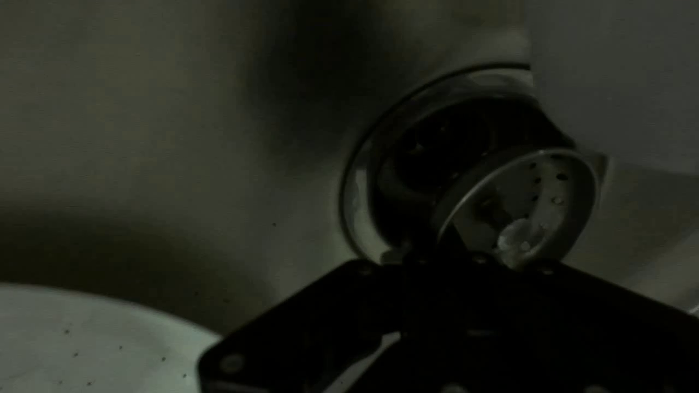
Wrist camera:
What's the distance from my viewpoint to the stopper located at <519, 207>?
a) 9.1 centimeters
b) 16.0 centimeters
b
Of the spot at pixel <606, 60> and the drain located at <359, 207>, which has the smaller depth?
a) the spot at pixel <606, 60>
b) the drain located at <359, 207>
a
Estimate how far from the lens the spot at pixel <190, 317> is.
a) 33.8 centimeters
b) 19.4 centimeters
b
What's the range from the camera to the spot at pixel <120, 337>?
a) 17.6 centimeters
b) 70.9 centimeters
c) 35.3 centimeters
a
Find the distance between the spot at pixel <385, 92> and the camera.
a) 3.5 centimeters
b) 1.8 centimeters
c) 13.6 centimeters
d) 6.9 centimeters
c
